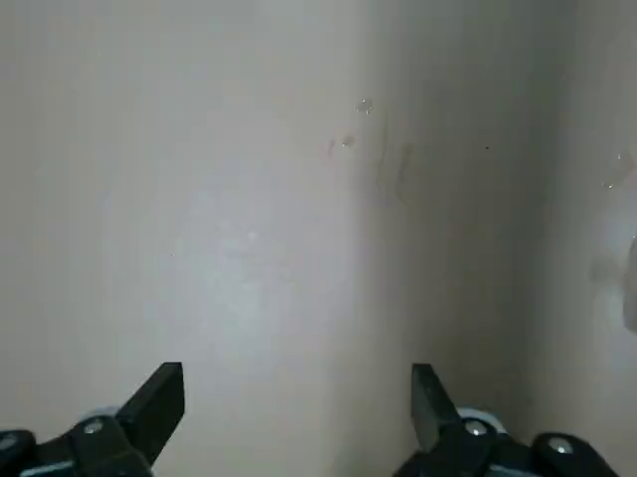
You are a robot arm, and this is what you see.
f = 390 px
Find the real distance, not the image one, between the surface at <23, 189> and the surface at <167, 178>. Answer in cm. Roughly is fine. Number only. 21
please estimate depth for the surface at <167, 178>
Answer in cm. Roughly is fine. Number only. 54
What's the distance from my viewpoint to the surface at <378, 165>? Answer in cm. Roughly is fine. Number only. 53
If you measured straight from the surface at <378, 165> to the surface at <220, 404> with a ruler, what would you get? Answer in cm. Roughly is fine. Number only. 44
What's the depth to the surface at <583, 234>? Answer in cm. Roughly is fine. Number only. 55
Which is nearest the camera out of the surface at <512, 129> and the surface at <220, 404>? surface at <512, 129>
